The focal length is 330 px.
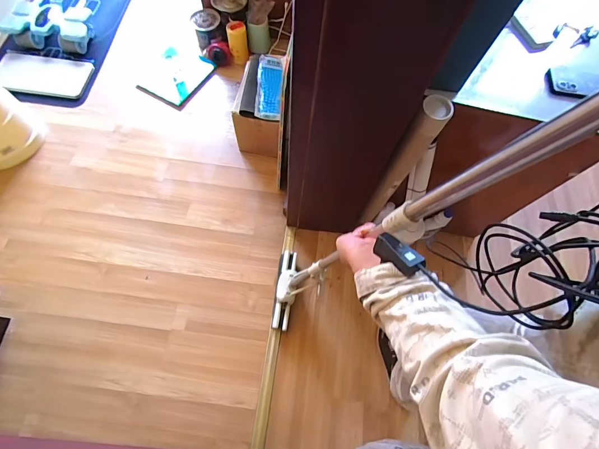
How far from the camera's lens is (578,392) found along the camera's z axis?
201 millimetres

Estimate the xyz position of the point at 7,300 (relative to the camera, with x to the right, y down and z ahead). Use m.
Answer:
(-0.946, 0.245, 1.064)

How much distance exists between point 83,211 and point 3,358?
509 millimetres

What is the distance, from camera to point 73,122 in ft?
4.43

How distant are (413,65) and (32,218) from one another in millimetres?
1345

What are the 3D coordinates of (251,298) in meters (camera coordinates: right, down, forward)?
(-0.159, 0.243, 1.086)

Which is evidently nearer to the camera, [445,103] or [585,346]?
[585,346]

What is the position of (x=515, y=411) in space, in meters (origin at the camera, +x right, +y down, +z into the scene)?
(0.142, 0.123, 0.216)

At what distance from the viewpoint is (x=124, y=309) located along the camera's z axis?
106.1 centimetres

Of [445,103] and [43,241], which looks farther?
[43,241]

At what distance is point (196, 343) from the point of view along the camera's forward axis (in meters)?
1.02

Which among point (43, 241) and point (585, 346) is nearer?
point (585, 346)

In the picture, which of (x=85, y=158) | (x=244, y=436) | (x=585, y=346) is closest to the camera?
(x=585, y=346)

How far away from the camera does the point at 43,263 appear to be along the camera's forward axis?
1117mm

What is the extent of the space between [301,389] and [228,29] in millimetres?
1414

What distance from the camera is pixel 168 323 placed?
1.04 meters

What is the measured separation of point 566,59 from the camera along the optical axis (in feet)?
4.40

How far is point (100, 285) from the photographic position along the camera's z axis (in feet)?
3.56

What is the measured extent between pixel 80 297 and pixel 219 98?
97.8cm

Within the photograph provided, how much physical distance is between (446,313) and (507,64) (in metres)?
1.45

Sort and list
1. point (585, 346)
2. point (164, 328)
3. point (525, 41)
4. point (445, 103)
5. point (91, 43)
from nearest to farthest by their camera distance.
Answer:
point (585, 346), point (445, 103), point (525, 41), point (164, 328), point (91, 43)

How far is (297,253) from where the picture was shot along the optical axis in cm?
110.6

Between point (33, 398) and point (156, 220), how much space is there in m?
0.62
